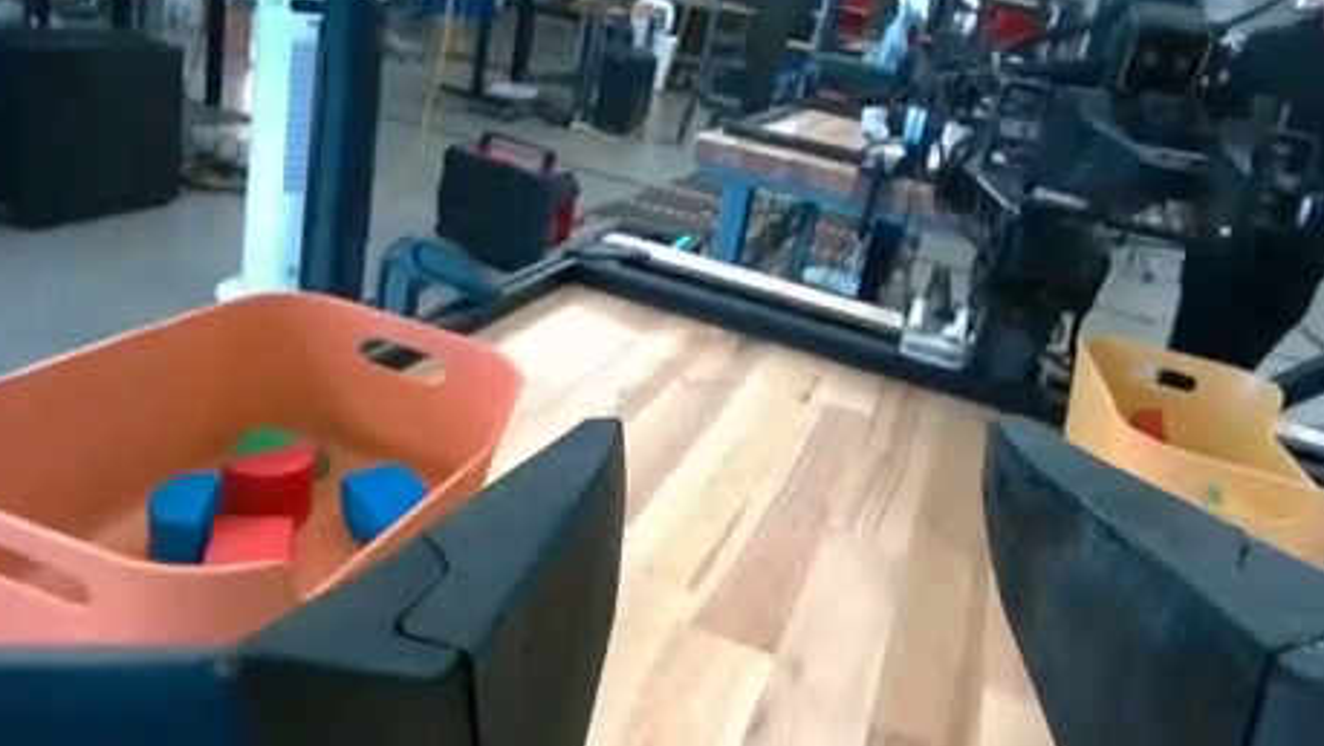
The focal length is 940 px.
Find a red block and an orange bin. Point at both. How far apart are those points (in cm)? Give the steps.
Red block: at (250, 539), depth ≈ 35.8 cm
Orange bin: at (33, 455), depth ≈ 34.1 cm
Gap across the image ≈ 7.9 cm
Depth gap = 35.8 - 34.1 = 1.7 cm
Straight-line distance = √(gap across the image² + depth gap²) = √(7.9² + 1.7²) = 8.1 cm
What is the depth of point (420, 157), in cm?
432.0
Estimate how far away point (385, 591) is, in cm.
6.6
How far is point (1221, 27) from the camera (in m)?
0.54
